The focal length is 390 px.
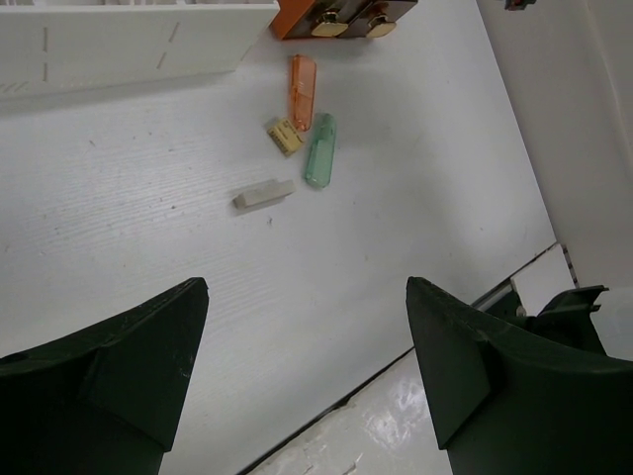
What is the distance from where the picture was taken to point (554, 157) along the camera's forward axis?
675mm

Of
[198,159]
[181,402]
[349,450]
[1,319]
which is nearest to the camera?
[181,402]

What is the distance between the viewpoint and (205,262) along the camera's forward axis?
12.59 inches

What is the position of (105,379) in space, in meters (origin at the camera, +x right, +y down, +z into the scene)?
(-0.044, 0.028, 0.080)

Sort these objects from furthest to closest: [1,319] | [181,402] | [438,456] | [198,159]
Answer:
[438,456], [198,159], [1,319], [181,402]

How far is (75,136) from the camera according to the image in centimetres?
28.0

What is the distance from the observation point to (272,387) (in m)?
0.335

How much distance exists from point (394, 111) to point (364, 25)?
4.23 inches

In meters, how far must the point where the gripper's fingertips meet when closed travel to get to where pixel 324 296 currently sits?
0.237

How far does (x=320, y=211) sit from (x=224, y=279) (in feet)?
0.415

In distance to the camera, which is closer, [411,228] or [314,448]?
[314,448]

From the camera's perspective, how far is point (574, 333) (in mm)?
401

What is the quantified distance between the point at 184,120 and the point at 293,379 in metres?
0.247

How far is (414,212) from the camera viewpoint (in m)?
0.483

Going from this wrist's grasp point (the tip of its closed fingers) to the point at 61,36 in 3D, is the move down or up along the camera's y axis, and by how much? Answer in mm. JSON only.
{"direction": "up", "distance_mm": 138}

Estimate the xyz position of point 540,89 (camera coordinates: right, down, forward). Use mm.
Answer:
(381, -264, 660)

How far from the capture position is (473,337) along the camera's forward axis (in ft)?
0.281

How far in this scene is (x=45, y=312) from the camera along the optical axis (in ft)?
0.828

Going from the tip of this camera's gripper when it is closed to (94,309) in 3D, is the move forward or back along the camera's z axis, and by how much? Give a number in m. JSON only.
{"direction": "forward", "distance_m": 0.119}

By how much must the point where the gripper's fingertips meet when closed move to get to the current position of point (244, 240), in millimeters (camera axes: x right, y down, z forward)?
(-60, -18, 195)

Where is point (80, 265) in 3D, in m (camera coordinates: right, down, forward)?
(-0.167, 0.016, 0.268)

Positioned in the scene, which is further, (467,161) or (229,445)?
(467,161)

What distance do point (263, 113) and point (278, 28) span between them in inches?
3.71

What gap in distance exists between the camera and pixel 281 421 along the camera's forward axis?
1.095 ft

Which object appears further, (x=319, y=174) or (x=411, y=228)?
(x=411, y=228)

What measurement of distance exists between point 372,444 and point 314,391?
0.089 meters

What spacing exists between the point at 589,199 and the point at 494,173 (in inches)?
7.64
